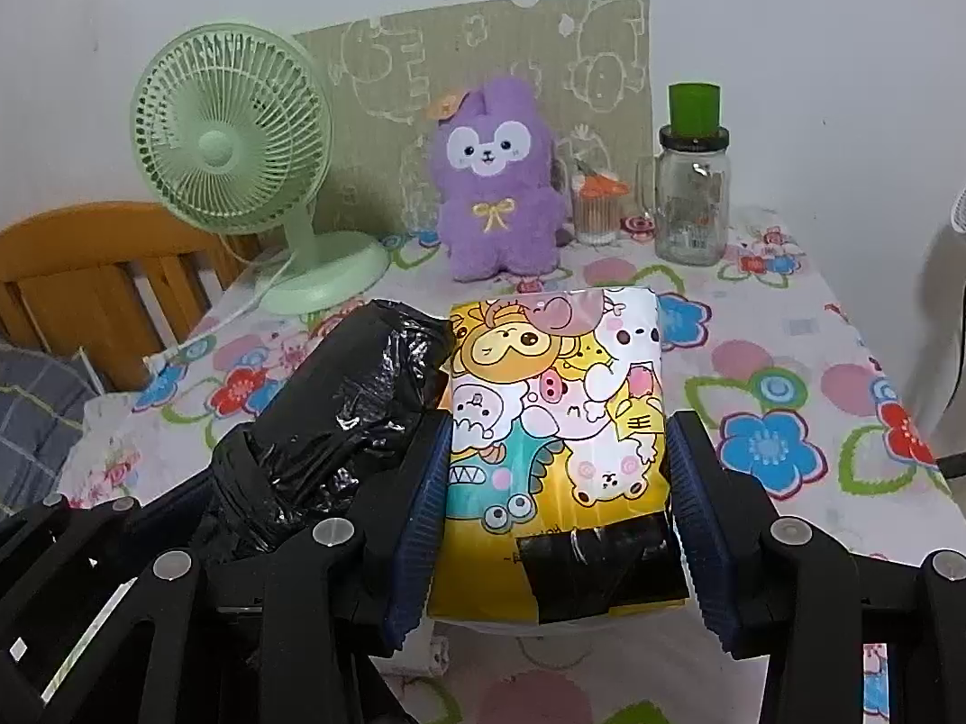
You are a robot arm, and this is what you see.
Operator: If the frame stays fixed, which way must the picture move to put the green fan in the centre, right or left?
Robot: right
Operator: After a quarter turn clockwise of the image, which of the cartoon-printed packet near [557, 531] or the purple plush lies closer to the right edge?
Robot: the purple plush
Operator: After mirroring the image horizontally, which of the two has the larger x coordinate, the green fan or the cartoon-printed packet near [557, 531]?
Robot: the green fan
